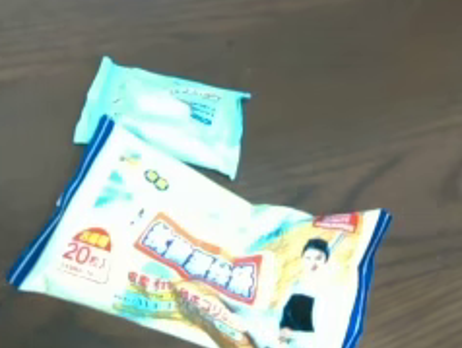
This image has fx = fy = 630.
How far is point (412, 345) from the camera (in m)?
0.409
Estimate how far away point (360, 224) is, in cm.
44.4
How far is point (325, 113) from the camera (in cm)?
52.8
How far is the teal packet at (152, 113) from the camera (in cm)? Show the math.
Physical size ≈ 12.9 cm
Endpoints: (86, 98), (241, 134)
Size in the image = √((241 - 86)² + (134 - 98)²) = 159 px
Depth = focal length · physical size / size in the image = 630 · 12.9 / 159 = 51.1 cm
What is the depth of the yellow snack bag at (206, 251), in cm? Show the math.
Physical size ≈ 22.0 cm
Endpoints: (66, 189), (362, 321)
Size in the image = √((362 - 66)² + (321 - 189)²) = 324 px
Depth = focal length · physical size / size in the image = 630 · 22.0 / 324 = 42.8 cm
